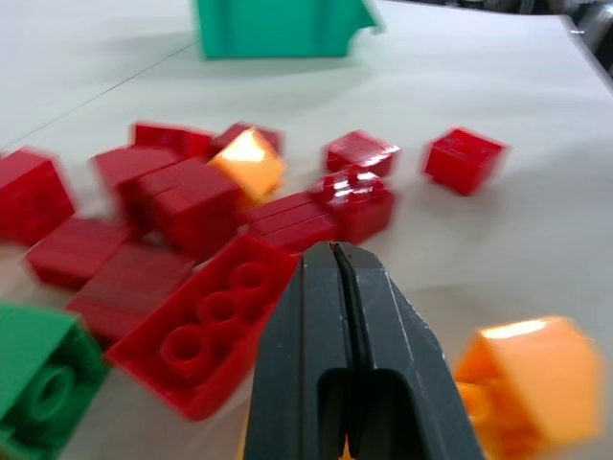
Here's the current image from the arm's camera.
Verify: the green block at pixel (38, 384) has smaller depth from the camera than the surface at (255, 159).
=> Yes
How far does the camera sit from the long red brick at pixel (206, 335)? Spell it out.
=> Eleven centimetres
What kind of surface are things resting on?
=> A pale, smooth tabletop
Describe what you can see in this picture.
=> A dark gripper with its fingers close together points toward a scattered group of plastic toy bricks. Most of the bricks are red, with a few orange ones and a green one at the left edge. A blurry green object, perhaps a container, stands at the back.
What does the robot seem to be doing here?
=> It seems to be picking up or sorting toy building bricks.
